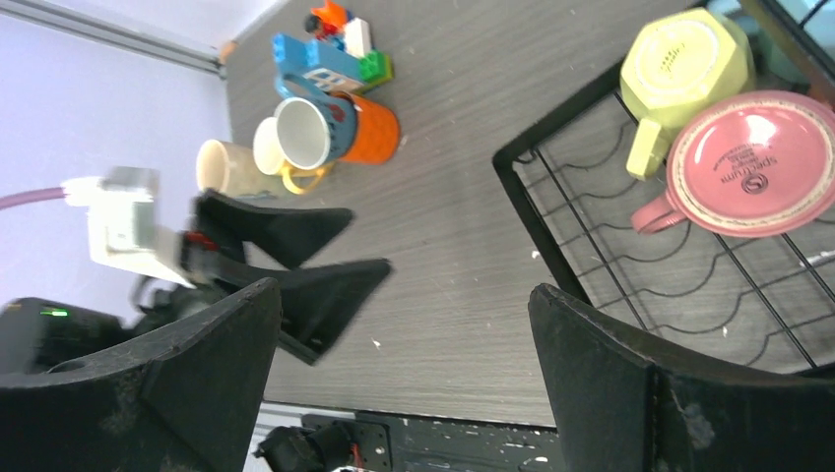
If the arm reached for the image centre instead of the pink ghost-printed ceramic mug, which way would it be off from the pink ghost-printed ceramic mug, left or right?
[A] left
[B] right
A
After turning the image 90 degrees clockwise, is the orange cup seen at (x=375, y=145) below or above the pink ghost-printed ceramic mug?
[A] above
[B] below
A
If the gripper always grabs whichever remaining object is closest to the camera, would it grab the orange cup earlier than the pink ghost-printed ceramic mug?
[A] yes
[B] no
B
